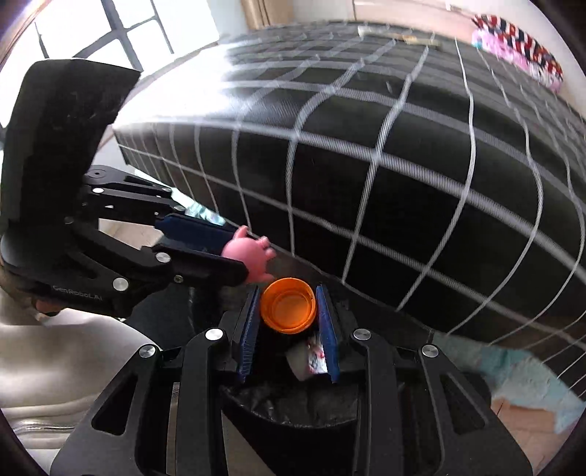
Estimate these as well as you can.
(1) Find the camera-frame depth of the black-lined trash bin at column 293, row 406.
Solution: 6.6 in
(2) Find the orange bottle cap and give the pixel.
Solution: column 288, row 305
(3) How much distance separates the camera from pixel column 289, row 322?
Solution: 4.2 in
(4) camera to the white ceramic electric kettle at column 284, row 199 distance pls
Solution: not in frame
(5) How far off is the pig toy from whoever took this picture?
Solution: 5.1 in
